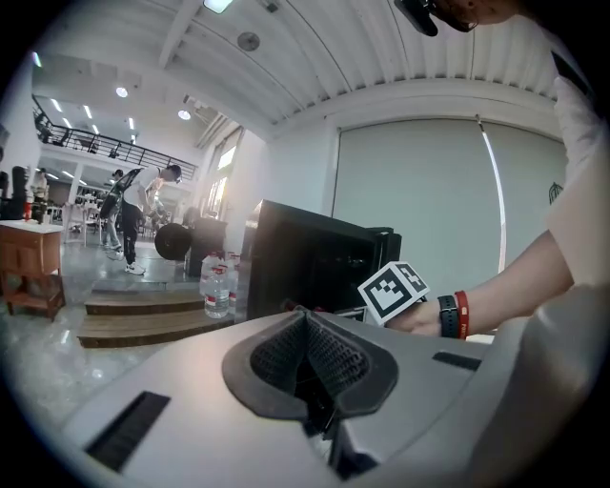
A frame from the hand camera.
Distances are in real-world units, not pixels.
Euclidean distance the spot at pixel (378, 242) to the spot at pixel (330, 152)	166 cm
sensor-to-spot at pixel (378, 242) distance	44 cm
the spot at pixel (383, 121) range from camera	142 cm
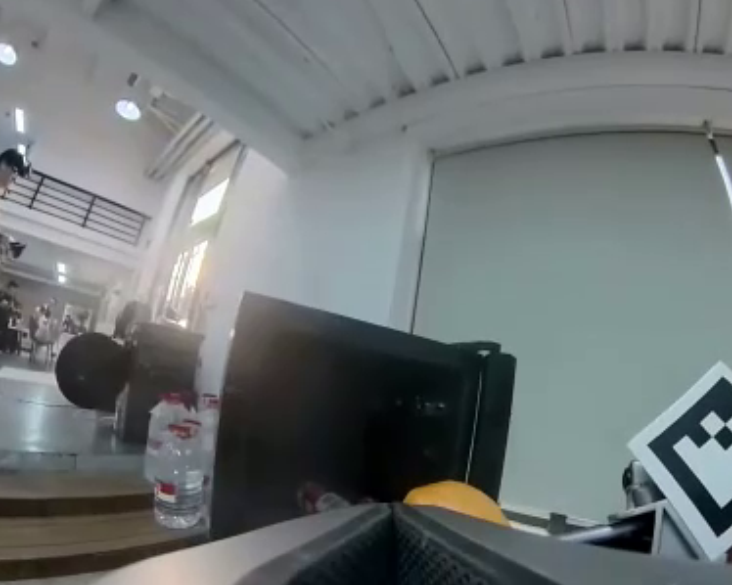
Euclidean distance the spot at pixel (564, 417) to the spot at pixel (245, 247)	299 cm
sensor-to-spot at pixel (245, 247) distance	294 cm
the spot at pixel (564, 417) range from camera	117 cm
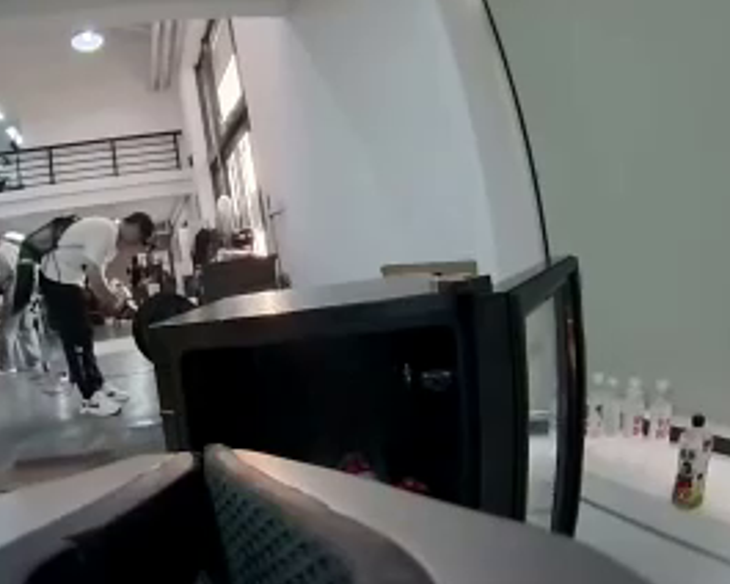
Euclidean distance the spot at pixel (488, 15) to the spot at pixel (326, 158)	126 cm
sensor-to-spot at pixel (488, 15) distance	156 cm
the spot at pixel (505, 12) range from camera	150 cm
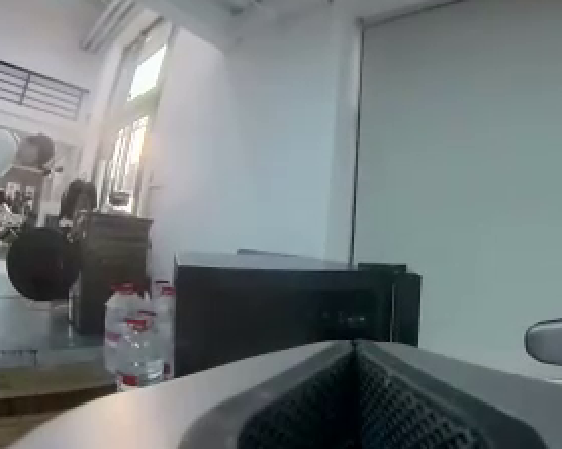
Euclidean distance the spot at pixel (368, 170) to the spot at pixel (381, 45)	91 cm
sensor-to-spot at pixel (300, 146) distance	191 cm
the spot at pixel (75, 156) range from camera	643 cm
